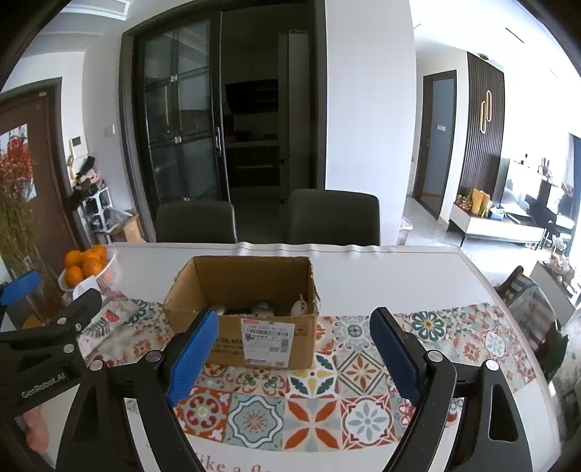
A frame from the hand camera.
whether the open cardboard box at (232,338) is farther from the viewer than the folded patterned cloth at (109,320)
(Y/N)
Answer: N
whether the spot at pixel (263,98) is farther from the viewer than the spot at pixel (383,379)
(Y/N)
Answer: Y
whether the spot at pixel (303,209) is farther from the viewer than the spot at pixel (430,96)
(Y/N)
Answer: N
